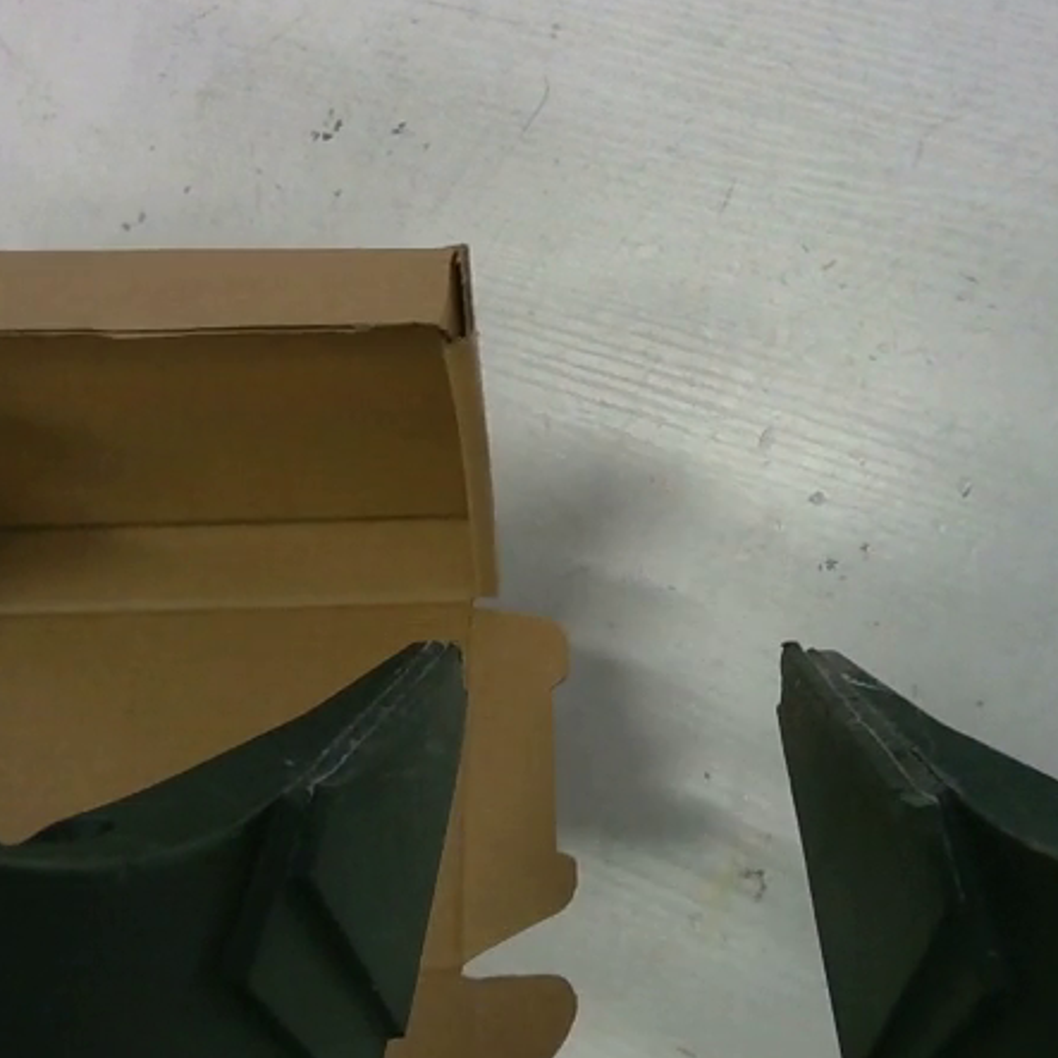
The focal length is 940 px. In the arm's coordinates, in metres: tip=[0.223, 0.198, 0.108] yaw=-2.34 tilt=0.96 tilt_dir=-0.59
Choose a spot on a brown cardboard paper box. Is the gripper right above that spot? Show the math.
Brown cardboard paper box: pixel (206, 464)
Where the gripper would land: (714, 600)
Offset right in the picture ≈ -0.101 m
Offset up in the picture ≈ 0.031 m
Picture right, in the arm's axes = (cos(yaw), sin(yaw)) = (cos(-2.34), sin(-2.34)) = (-0.696, -0.718)
Picture up, in the arm's axes = (-sin(yaw), cos(yaw)) = (0.718, -0.696)
Move = offset right × picture right + offset up × picture up = -0.101 × (-0.696, -0.718) + 0.031 × (0.718, -0.696) = (0.093, 0.051) m
Goal = tip + move = (0.223, 0.198) + (0.093, 0.051) = (0.316, 0.249) m
Distance to move = √(0.093² + 0.051²) = 0.106 m
Lined up (within 0.02 m)? 0.106 ≥ 0.02, so no
